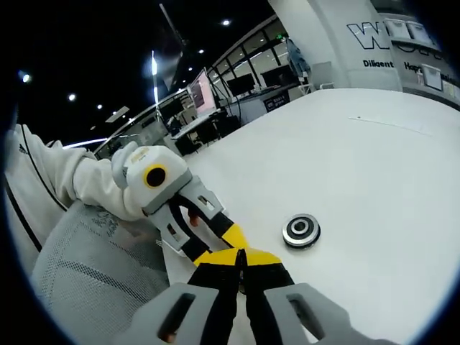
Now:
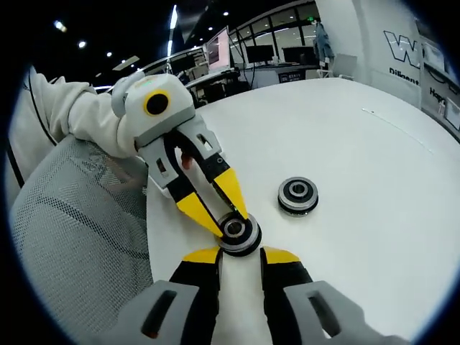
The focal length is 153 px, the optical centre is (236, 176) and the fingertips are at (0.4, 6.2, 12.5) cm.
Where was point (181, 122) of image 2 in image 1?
[181, 186]
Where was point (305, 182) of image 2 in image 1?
[305, 218]
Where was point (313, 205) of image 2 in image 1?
[316, 237]
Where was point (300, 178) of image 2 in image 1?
[300, 215]
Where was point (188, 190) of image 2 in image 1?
[201, 249]
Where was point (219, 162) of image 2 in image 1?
[224, 220]
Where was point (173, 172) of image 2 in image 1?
[184, 234]
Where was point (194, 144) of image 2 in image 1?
[197, 206]
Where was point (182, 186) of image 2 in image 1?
[195, 247]
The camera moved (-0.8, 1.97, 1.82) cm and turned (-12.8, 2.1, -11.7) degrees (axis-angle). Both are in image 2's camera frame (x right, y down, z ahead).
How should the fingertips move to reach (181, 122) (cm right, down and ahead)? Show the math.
Match in image 1: (181, 186)
Lens distortion: too large to triangulate
Estimated depth: about 15.1 cm
Right of the camera: about -6.0 cm
Down from the camera: about -5.9 cm
Offset = (right, down, depth) - fingertips = (-6.0, -5.9, 15.1) - (0.4, 6.2, 12.5) = (-6.4, -12.1, 2.6) cm
Between the fingers? no
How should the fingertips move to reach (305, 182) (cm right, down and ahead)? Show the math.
Match in image 1: (305, 218)
Lens distortion: too large to triangulate
Estimated depth: about 15.1 cm
Right of the camera: about 7.3 cm
Down from the camera: about 0.6 cm
Offset = (right, down, depth) - fingertips = (7.3, 0.6, 15.1) - (0.4, 6.2, 12.5) = (6.9, -5.6, 2.6) cm
Between the fingers? no
